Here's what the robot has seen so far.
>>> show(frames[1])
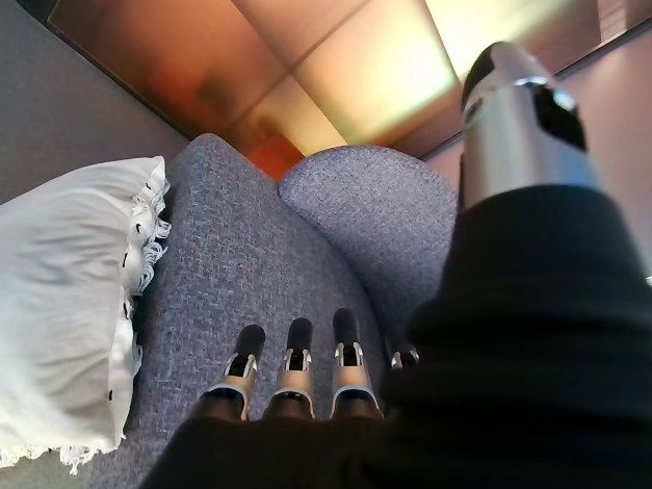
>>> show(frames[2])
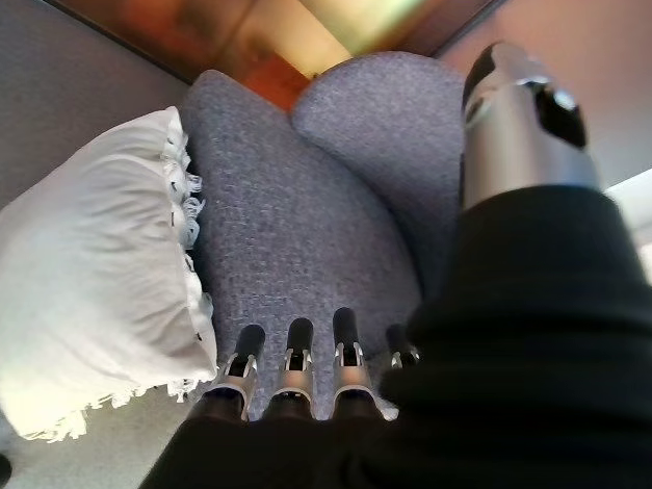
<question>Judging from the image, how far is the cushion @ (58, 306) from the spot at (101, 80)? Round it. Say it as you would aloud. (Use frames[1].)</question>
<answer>thirty-seven inches</answer>
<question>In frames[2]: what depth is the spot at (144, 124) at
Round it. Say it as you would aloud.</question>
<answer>eighteen inches</answer>
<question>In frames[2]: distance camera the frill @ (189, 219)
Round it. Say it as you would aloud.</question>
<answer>nineteen inches</answer>
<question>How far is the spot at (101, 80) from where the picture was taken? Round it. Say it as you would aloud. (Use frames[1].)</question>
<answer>thirty-eight inches</answer>
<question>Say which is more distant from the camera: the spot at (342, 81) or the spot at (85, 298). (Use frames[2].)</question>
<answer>the spot at (342, 81)</answer>
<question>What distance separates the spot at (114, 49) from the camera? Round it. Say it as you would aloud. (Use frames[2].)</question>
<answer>thirty-seven inches</answer>
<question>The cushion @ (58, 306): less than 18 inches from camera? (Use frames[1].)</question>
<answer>yep</answer>
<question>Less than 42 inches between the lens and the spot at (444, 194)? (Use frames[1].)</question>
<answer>yep</answer>
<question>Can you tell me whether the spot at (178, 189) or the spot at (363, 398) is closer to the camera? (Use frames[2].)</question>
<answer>the spot at (363, 398)</answer>
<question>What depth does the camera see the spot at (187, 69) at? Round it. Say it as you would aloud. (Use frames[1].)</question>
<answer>forty inches</answer>
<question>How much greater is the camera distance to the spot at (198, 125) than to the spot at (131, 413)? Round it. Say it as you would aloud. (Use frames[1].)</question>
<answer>thirty-two inches</answer>
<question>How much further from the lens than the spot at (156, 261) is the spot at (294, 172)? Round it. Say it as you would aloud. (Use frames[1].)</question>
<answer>ten inches</answer>
